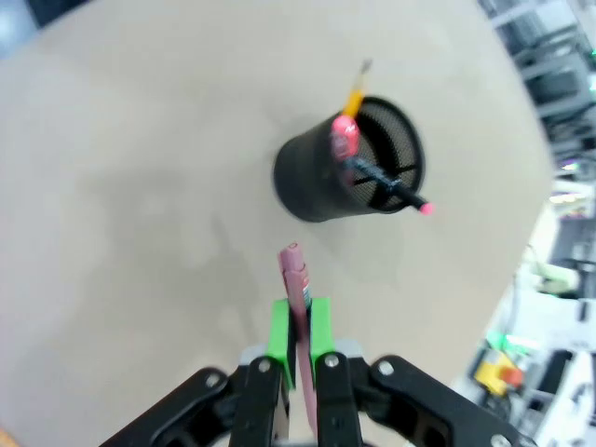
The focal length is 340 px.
The range from the camera to the shaft @ (295, 279) is 13.5 cm.
The range from the camera to the spot at (393, 142) is 25.0 cm.
The range from the camera to the spot at (104, 243) is 22.9 cm.
The range from the camera to the spot at (507, 390) is 65.5 cm.
The range from the camera to the spot at (311, 205) is 26.5 cm.
The range from the camera to the spot at (425, 83) is 38.5 cm.
From the viewpoint of this photo, the spot at (143, 257) is 24.2 cm away.
The vector from the shaft @ (295, 279) to the spot at (393, 142) has a length of 16.2 cm.
